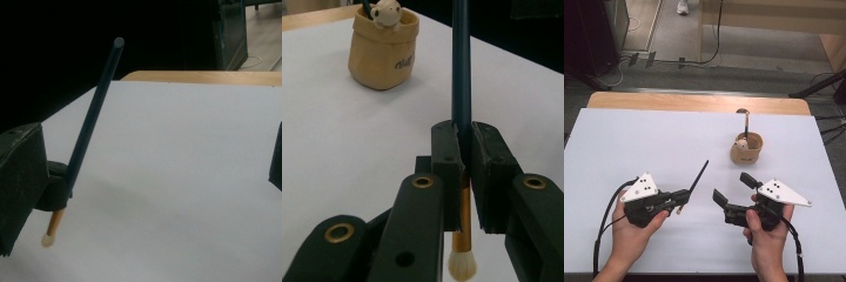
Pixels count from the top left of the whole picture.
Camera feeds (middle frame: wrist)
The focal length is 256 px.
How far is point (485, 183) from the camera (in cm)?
8.1
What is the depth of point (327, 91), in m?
0.293
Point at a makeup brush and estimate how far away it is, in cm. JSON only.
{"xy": [461, 71], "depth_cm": 11.4}
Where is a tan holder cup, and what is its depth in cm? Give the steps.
Position in the image: (383, 50)
Opposite edges: (351, 44), (414, 53)
Size in pixels = sqrt((414 - 351)^2 + (53 - 44)^2) = 64 px
Actual size: about 7.4 cm
Depth = focal length * actual size / size in pixels = 256 * 7.4 / 64 = 29.6 cm
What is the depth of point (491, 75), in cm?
40.4
